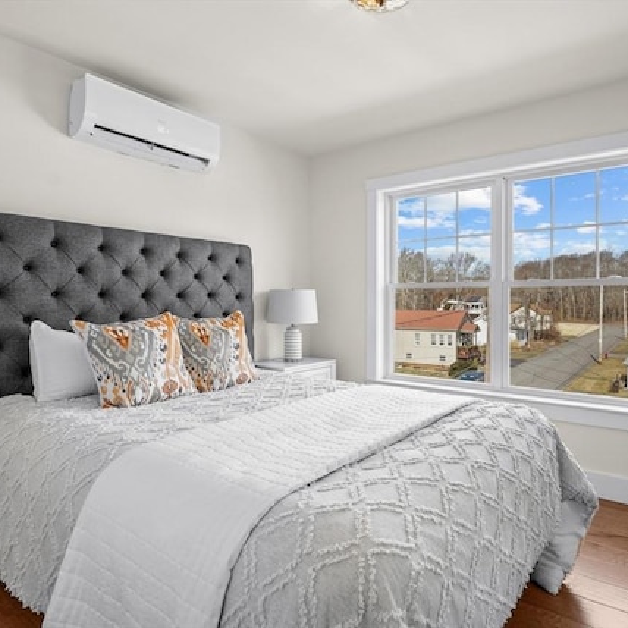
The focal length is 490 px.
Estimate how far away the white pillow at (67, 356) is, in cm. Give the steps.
Opposite edges: (40, 321), (40, 402)
Physical size: about 34.4 cm
Apparent size = 402 - 321 = 81 px
Depth = focal length * physical size / apparent size = 490 * 34.4 / 81 = 208.1 cm
